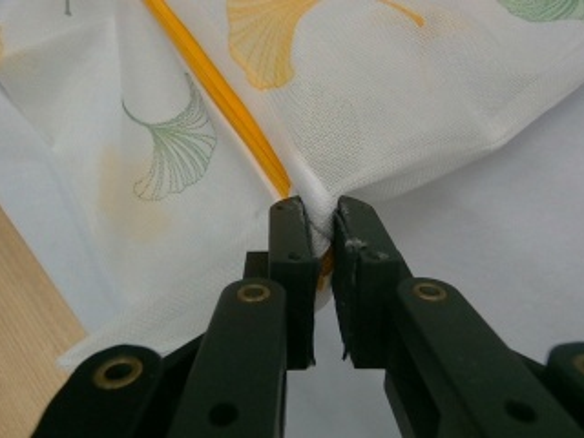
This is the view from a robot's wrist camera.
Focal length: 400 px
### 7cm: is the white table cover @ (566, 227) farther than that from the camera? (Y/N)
Y.

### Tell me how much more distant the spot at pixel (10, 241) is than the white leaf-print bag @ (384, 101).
The spot at pixel (10, 241) sits 6.4cm further back.

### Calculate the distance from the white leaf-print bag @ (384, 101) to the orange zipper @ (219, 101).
The distance is about 6.5cm.

